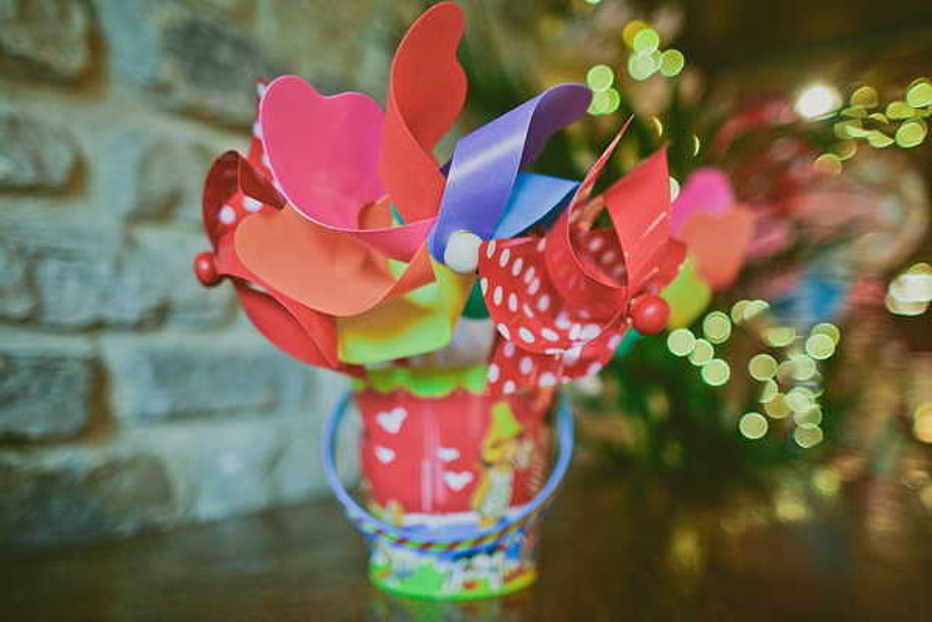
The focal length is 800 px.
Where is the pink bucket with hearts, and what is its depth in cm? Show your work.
Pixel: (451, 481)
Edges: (435, 369), (469, 596)
Apparent span = √((469 - 435)² + (596 - 369)²) = 230 px
Physical span ≈ 10.8 cm
Depth = focal length × physical span / apparent span = 800 × 10.8 / 230 = 37.6 cm
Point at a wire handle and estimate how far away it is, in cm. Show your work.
Pixel: (448, 538)
Edges: (336, 495), (556, 489)
Apparent span = √((556 - 336)² + (495 - 489)²) = 220 px
Physical span ≈ 10.2 cm
Depth = focal length × physical span / apparent span = 800 × 10.2 / 220 = 37.1 cm
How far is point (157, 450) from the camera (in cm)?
50.6
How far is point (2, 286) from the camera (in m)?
0.432
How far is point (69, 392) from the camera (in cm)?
45.9
